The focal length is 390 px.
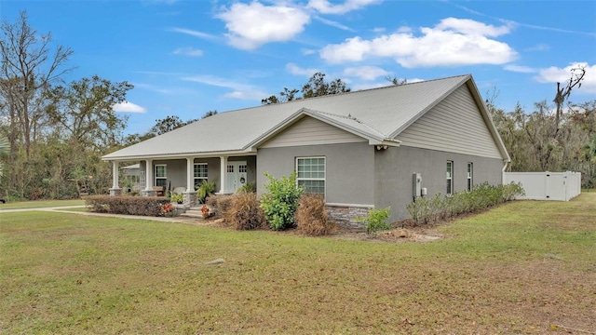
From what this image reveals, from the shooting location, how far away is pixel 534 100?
105 ft

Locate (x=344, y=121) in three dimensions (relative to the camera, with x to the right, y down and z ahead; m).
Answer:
(1.40, -1.40, 11.95)

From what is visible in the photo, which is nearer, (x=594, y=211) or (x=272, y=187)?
(x=272, y=187)

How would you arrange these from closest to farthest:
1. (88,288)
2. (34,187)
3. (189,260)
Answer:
(88,288), (189,260), (34,187)

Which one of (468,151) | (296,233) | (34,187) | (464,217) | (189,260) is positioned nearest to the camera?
(189,260)

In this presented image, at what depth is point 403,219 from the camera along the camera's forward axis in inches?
507

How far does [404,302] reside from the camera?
16.7 ft

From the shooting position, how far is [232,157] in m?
17.0

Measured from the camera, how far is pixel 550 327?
14.3 feet

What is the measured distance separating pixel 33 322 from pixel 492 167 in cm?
2121

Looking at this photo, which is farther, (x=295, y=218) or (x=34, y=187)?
(x=34, y=187)

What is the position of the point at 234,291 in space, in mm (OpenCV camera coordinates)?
(-910, 1774, 5621)

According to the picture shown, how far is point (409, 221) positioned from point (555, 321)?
816 centimetres

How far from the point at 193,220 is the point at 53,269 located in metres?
7.60

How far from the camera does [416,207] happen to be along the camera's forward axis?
39.4 feet

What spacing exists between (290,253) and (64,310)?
4.17 meters

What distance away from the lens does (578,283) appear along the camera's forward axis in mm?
5973

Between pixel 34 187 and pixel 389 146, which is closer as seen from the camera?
pixel 389 146

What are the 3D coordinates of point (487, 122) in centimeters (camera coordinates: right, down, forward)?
(945, -225, 1964)

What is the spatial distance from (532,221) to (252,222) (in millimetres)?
9064

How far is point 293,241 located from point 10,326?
19.6 ft

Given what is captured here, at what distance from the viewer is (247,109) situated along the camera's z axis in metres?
22.8

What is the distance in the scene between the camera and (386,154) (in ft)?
38.7
